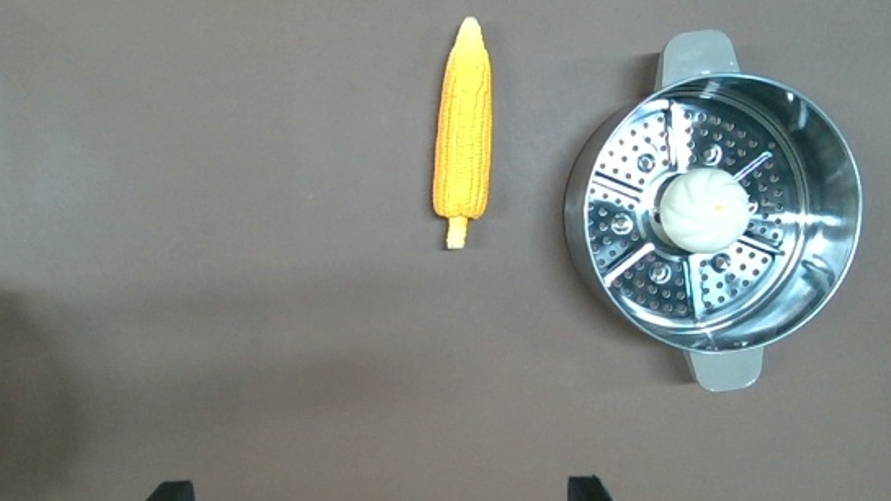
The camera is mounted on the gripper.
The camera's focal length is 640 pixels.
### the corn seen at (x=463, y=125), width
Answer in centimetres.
4.8

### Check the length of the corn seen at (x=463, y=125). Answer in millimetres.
208

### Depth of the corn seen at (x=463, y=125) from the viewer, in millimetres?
555

